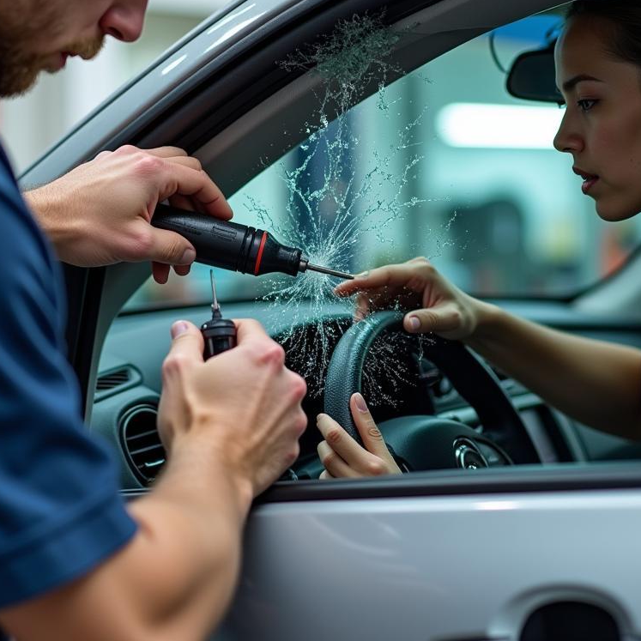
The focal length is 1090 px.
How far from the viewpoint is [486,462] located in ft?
5.87

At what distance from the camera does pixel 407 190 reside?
145 centimetres

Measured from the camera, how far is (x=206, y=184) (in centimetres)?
142

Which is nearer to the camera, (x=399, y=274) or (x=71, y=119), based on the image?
(x=399, y=274)

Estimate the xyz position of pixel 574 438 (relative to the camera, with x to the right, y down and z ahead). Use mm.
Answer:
(582, 271, 2514)

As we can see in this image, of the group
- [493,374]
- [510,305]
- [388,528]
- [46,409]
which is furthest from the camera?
[510,305]

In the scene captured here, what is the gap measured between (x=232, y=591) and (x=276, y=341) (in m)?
0.45

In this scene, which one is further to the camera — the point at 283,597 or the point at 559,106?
the point at 559,106

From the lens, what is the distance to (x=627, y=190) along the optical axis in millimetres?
1758

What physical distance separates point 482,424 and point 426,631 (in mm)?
996

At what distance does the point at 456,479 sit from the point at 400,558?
101 millimetres

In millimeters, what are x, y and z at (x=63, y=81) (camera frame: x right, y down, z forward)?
(-2412, -2250, 10134)

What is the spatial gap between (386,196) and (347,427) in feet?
1.04

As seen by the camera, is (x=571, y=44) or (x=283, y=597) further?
(x=571, y=44)

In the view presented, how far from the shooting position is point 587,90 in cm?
168

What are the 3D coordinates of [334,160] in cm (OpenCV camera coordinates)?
(2, -21, 145)

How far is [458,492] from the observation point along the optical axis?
113cm

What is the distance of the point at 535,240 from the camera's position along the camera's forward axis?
9664 mm

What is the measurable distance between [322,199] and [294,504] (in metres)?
0.46

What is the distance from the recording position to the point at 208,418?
3.72 feet

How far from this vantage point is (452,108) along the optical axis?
5.79ft

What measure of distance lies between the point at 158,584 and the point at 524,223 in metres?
7.39

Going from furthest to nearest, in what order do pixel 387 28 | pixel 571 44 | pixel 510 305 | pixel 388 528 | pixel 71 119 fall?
pixel 71 119, pixel 510 305, pixel 571 44, pixel 387 28, pixel 388 528
